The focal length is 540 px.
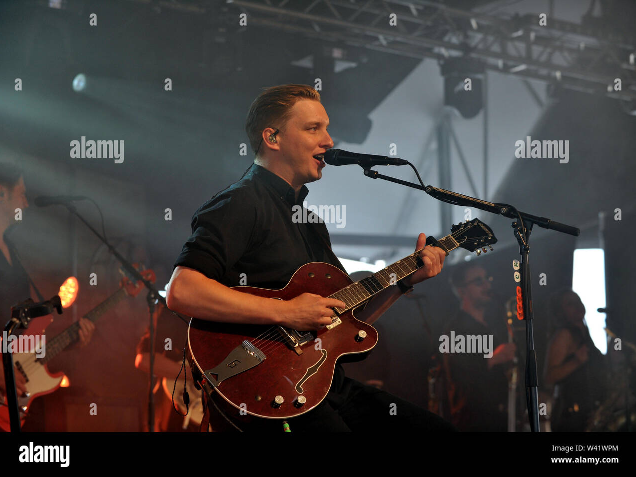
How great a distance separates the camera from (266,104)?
2651mm

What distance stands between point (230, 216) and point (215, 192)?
3073 mm

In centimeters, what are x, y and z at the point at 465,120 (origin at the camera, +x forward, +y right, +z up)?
(652, 180, 144)

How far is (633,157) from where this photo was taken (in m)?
6.13

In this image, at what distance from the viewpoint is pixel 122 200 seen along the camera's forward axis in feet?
15.9

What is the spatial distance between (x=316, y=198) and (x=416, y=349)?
1910 millimetres

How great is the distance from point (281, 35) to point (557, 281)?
13.0ft

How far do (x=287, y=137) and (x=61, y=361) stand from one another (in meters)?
3.14

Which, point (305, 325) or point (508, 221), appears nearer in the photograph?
point (305, 325)

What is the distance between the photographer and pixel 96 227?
15.6 ft

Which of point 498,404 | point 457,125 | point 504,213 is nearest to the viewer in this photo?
point 504,213

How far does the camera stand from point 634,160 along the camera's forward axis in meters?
6.12

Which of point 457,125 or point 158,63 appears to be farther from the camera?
point 457,125

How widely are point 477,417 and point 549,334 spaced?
1166 millimetres

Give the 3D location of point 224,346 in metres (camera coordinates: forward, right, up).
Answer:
(2.04, -0.35, -0.41)

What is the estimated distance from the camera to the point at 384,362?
5.22 m

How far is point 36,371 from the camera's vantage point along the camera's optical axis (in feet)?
13.7

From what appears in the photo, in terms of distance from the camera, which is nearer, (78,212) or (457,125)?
(78,212)

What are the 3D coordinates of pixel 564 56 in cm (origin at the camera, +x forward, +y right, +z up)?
(598, 275, 203)

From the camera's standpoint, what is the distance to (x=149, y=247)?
4.95 metres

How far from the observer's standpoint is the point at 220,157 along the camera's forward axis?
5232 mm

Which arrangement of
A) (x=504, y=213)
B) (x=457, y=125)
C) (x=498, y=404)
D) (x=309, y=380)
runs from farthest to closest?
(x=457, y=125)
(x=498, y=404)
(x=504, y=213)
(x=309, y=380)

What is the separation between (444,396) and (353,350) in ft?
11.1
